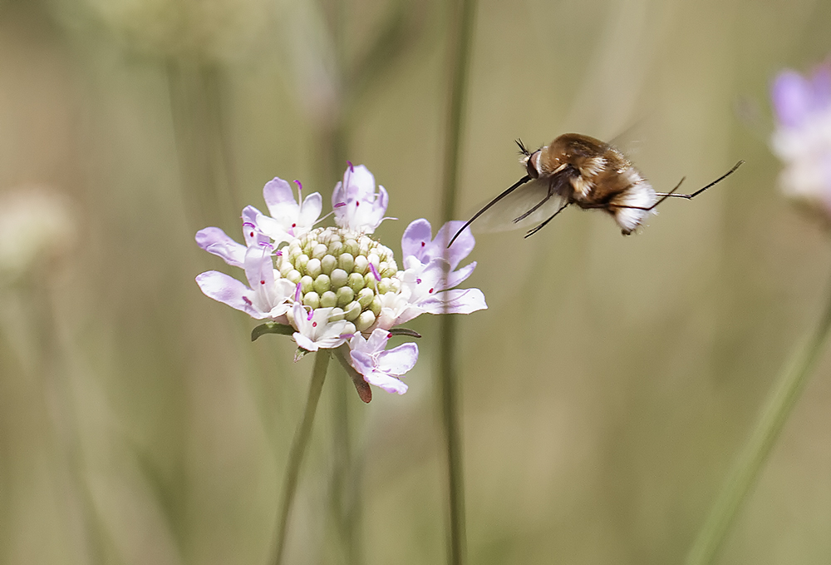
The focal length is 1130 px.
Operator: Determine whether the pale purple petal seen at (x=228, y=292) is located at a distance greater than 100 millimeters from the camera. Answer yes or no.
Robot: no
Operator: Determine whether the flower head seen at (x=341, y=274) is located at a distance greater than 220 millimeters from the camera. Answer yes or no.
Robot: no
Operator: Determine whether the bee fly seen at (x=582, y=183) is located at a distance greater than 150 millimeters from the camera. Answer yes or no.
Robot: no
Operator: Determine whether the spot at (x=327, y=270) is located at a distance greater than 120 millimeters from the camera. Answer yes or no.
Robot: no
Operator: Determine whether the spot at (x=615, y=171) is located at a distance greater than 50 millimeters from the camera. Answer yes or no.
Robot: yes
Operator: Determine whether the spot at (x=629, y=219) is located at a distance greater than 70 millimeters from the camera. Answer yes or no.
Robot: yes
